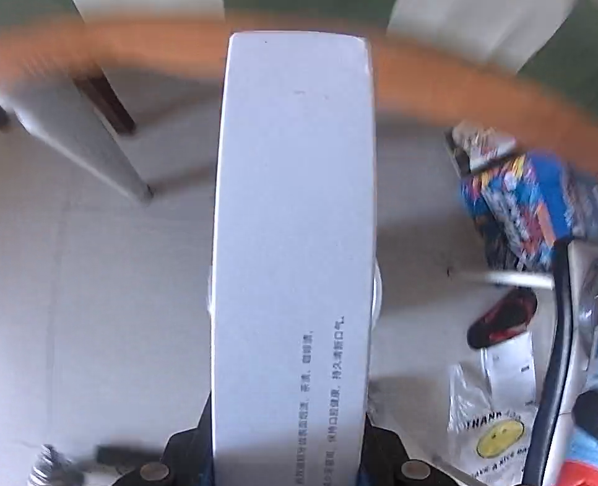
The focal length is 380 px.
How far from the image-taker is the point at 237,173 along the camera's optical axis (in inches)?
3.39

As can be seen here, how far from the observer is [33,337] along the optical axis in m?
0.708

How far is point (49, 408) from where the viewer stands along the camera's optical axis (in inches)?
27.05

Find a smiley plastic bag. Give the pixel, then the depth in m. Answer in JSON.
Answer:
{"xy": [489, 423], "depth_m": 0.727}

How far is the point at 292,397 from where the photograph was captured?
8.0 cm

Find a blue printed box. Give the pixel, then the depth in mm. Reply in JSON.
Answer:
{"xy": [525, 208], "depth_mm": 690}

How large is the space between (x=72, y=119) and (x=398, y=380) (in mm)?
814

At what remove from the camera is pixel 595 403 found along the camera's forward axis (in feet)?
1.313

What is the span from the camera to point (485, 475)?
730 millimetres

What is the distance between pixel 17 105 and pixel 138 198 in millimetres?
479

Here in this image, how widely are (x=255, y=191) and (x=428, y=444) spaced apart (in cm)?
94.2

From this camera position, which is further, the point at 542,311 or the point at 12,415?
the point at 542,311

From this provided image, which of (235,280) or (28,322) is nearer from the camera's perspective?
(235,280)

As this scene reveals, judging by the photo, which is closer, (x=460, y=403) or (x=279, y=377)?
(x=279, y=377)

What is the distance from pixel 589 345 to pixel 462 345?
0.449 meters

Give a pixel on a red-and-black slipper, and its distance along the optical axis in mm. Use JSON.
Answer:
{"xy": [501, 319], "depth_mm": 854}

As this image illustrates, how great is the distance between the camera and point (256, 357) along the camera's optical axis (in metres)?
0.082

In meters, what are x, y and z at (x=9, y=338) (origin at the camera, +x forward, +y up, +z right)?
(0.696, -0.204, -0.700)

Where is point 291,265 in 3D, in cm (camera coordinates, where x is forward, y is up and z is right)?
(8.2, -0.5, -0.2)

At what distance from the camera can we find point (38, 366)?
0.699 m

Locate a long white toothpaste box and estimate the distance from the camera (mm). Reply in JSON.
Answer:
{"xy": [294, 264], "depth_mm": 82}
